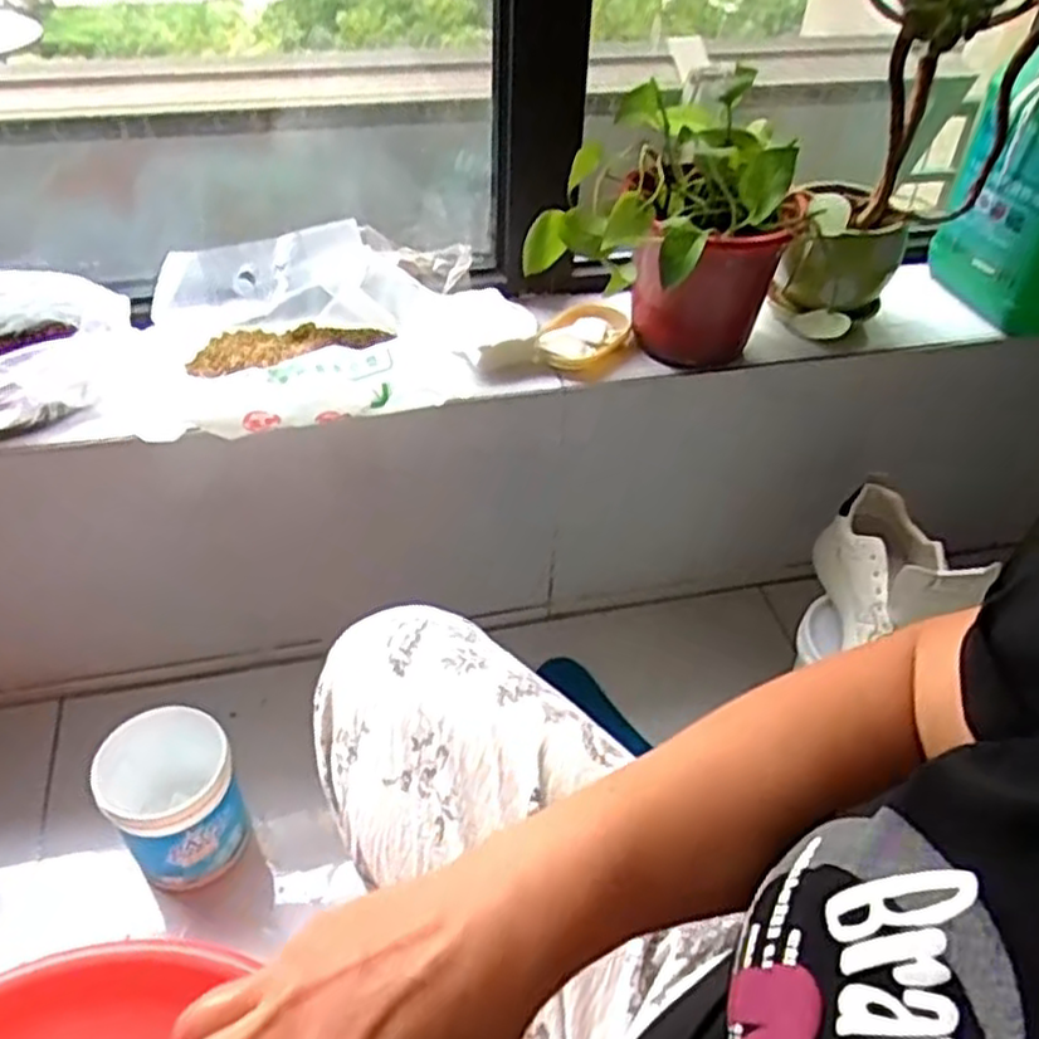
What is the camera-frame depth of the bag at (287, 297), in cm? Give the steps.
Opposite edges: (144, 332), (466, 273)
Physical size across the line of sight ≈ 28.8 cm
Size in the image = √((466 - 144)² + (332 - 273)²) = 327 px
Focal length ≈ 910 px
Depth = focal length × physical size / size in the image = 910 × 28.8 / 327 = 80.1 cm
